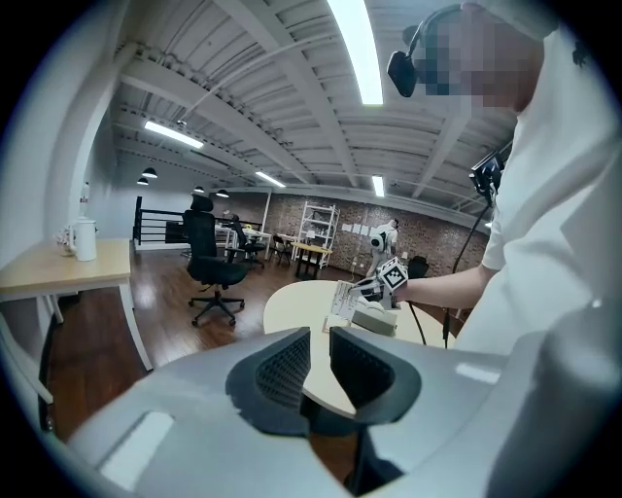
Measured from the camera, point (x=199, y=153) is 126.7 in away.
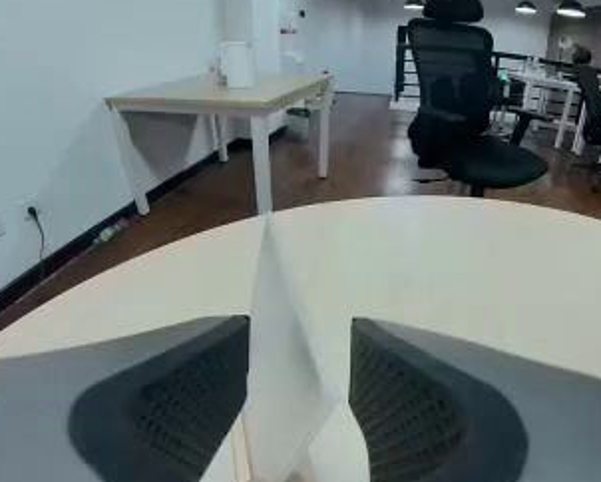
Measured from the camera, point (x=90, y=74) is 44.9 in away.
